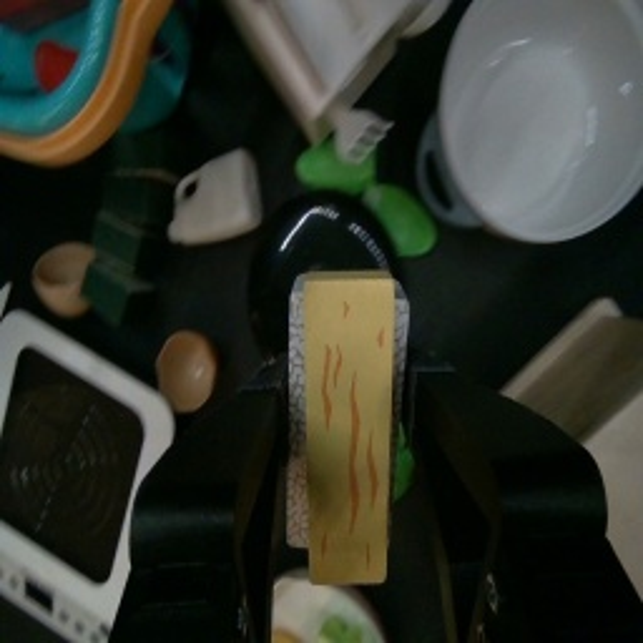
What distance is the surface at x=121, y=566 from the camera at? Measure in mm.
376 mm

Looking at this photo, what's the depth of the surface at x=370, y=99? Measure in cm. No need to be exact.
32 cm

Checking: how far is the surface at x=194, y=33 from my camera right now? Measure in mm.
342 mm

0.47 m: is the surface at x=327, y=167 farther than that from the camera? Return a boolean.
false

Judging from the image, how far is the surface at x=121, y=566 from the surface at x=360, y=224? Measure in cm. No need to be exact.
33 cm

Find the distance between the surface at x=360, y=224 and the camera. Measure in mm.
311 mm

